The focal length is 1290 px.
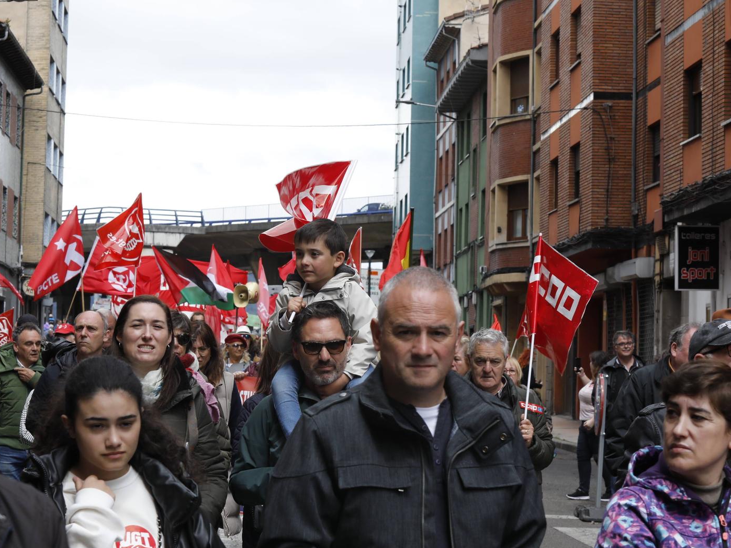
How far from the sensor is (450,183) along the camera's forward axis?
181 feet

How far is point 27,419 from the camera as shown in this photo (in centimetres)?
665

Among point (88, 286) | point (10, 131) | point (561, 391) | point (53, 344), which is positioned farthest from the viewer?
point (10, 131)

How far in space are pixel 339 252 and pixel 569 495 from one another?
10.5 metres

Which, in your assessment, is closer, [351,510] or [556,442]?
[351,510]

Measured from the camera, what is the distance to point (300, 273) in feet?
21.8

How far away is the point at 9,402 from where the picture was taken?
10.8 metres

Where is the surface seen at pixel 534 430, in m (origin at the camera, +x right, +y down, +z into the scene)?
(1.14, 1.06, 8.79)

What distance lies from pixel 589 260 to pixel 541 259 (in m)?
20.7

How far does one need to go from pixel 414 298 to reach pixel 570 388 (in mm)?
33433

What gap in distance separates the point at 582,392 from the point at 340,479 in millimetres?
13563

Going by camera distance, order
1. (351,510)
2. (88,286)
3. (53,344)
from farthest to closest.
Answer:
1. (88,286)
2. (53,344)
3. (351,510)

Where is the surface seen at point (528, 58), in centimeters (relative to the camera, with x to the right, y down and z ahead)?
(483, -642, 3864)

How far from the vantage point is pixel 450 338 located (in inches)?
156

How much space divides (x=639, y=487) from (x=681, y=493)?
147 mm

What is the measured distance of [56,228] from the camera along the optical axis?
60.3 m

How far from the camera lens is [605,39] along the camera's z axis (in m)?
29.8

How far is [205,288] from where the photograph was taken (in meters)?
20.8

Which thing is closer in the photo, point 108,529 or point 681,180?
point 108,529

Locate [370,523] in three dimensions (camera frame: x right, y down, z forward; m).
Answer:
(0.01, 0.73, 3.77)

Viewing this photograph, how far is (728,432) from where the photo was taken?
4386mm

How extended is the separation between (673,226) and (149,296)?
20.0 meters

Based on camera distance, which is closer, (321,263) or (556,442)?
(321,263)
